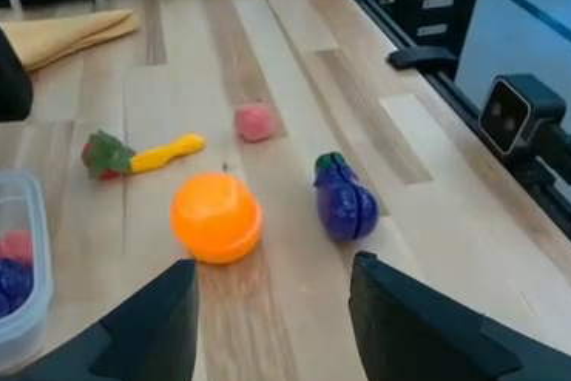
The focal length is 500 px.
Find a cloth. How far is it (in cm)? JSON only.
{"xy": [50, 39], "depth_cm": 51.6}
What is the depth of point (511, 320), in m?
0.270
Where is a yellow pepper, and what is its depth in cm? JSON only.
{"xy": [152, 158], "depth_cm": 38.0}
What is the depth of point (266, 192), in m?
0.358
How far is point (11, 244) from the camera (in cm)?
29.7
